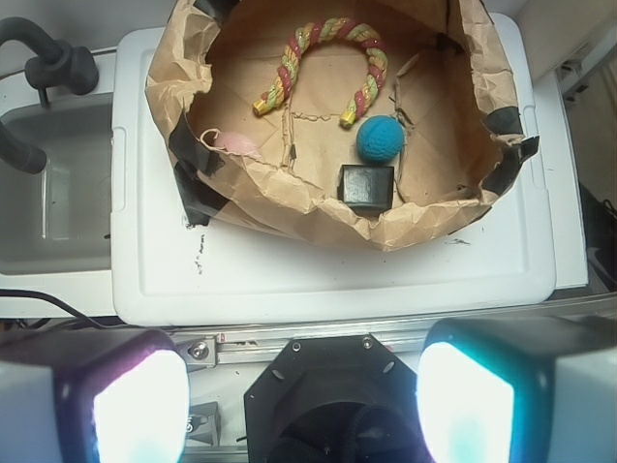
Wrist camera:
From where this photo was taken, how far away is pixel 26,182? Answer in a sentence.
Along the camera's viewing axis, pixel 26,182 is 11.1 inches out.
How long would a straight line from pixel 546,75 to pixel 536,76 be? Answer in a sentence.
Between pixel 546,75 and pixel 536,76, the distance is 0.5 inches.
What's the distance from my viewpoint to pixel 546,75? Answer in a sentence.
The photo places pixel 546,75 at a depth of 11.1 inches.
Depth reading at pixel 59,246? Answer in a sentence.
The camera depth at pixel 59,246 is 11.0 inches.
